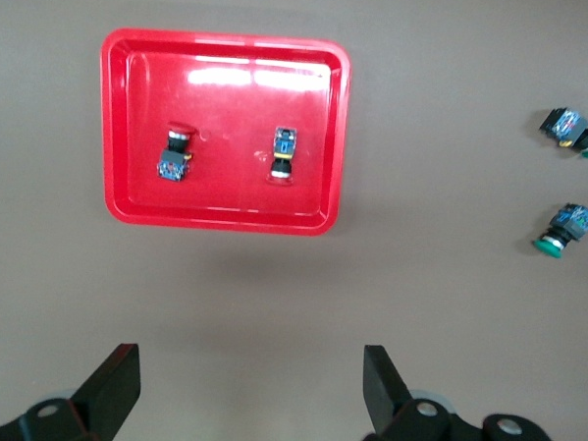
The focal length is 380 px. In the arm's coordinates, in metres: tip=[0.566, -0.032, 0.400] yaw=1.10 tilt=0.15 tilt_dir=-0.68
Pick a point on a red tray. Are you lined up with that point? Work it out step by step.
Red tray: pixel (236, 87)
Where the gripper would land: (278, 186)
Offset right in the picture ~ -0.058 m
Offset up in the picture ~ 0.141 m
Picture right, in the arm's axes = (cos(yaw), sin(yaw)) = (cos(1.10), sin(1.10)) = (0.454, 0.891)
Picture up, in the arm's axes = (-sin(yaw), cos(yaw)) = (-0.891, 0.454)
Move = offset right * picture right + offset up * picture up = -0.058 * (0.454, 0.891) + 0.141 * (-0.891, 0.454) = (-0.152, 0.012) m
New position = tip + move = (0.566, -0.032) + (-0.152, 0.012) = (0.414, -0.020) m
Distance to move = sqrt((-0.152)**2 + 0.012**2) = 0.152 m
Lined up (within 0.02 m)? 0.152 >= 0.02, so no
